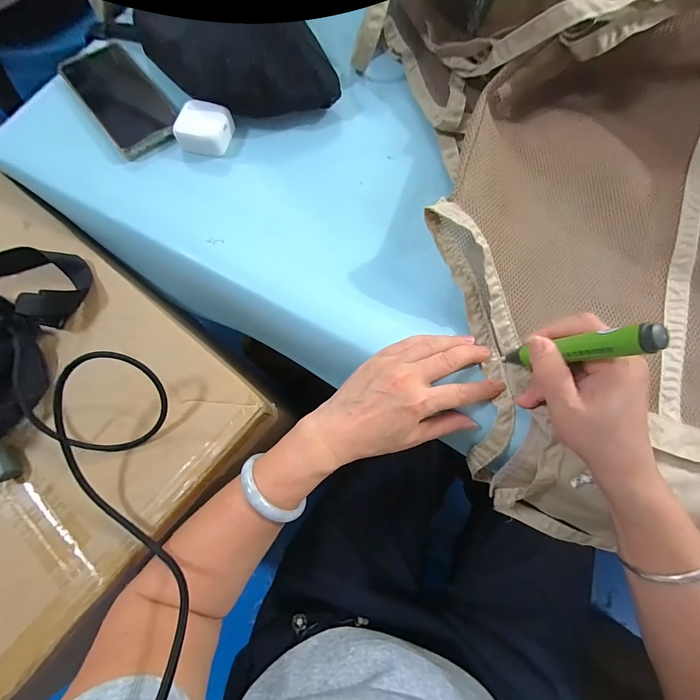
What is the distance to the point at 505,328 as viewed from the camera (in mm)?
301

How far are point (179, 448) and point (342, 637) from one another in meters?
0.26

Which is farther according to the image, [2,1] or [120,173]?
[2,1]

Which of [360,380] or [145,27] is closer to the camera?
[360,380]

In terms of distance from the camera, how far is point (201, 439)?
31.3cm

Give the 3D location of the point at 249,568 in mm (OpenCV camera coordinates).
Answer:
(-86, 187, 275)

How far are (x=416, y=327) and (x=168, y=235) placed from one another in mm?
268

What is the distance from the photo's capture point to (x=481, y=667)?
0.36 meters

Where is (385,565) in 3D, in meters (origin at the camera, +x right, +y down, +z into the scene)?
(0.046, 0.273, 0.404)

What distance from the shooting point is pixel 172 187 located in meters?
0.36

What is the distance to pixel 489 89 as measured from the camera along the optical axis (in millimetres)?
334

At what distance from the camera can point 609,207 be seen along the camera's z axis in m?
0.34

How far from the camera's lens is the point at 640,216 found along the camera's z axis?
33.8 cm

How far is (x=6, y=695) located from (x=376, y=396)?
1.206ft

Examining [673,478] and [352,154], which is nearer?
[673,478]

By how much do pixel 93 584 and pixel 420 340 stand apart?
346mm

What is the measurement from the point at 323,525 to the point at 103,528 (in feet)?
0.76

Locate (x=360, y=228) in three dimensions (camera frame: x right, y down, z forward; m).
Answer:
(0.012, -0.127, 0.349)

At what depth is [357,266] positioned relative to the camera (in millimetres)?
336

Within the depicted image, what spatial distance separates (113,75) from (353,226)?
336 millimetres

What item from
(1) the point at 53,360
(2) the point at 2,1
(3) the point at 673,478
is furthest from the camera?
(2) the point at 2,1

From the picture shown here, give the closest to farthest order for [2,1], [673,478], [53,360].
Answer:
[673,478]
[53,360]
[2,1]

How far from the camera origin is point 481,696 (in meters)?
0.31
